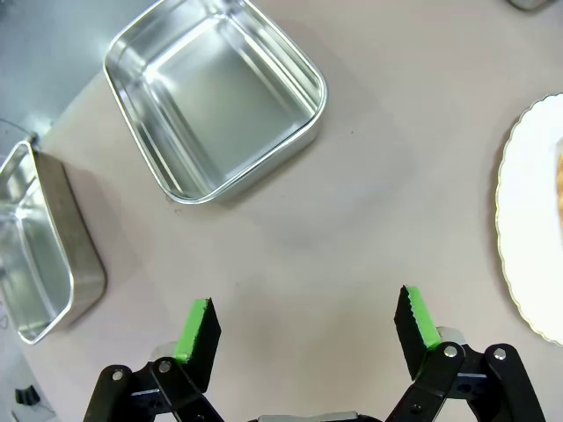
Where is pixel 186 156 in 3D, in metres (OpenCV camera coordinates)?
(-0.079, -0.050, 0.256)

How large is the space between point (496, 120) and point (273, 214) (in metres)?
0.20

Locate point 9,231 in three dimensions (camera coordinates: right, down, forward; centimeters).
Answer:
(-32.4, 1.9, 28.1)

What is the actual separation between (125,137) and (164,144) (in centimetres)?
6.1

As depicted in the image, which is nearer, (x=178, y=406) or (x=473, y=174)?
(x=178, y=406)

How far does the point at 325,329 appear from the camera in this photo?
0.752 feet

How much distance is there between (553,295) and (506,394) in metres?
0.20

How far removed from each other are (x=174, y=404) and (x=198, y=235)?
185 mm

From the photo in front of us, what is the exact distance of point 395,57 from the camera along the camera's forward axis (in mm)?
234

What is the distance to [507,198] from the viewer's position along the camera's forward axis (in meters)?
0.20

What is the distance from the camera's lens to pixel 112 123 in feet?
0.92

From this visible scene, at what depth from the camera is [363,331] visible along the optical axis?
224mm

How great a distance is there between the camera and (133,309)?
0.26 m

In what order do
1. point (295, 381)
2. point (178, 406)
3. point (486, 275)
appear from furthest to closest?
point (295, 381), point (486, 275), point (178, 406)

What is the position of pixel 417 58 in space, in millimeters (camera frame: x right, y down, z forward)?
(115, -133, 231)

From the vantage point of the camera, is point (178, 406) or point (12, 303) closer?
point (178, 406)

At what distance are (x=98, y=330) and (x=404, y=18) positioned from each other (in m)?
0.41

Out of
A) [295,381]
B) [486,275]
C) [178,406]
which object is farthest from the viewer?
[295,381]

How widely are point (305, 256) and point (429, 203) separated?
10.2 cm

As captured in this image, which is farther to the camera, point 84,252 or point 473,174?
point 84,252

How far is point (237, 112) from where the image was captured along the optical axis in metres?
0.25

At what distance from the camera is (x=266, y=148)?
0.25 m

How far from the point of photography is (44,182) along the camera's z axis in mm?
235
